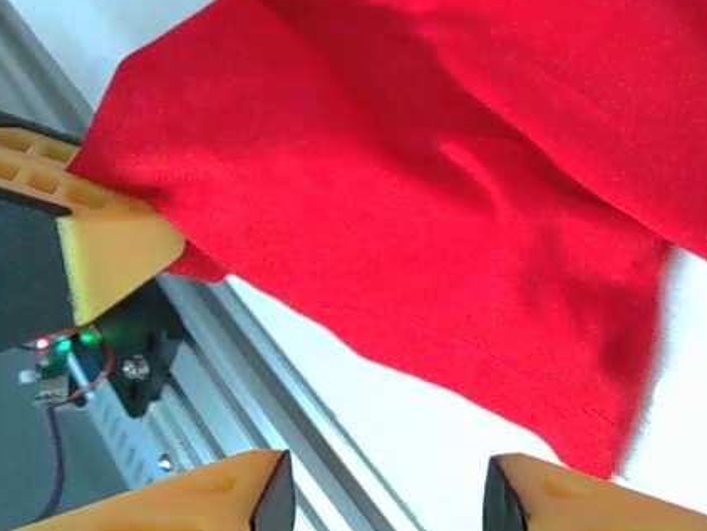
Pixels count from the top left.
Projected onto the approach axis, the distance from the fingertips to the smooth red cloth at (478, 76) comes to 122mm.
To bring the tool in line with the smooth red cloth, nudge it right.
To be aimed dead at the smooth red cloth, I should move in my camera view up.
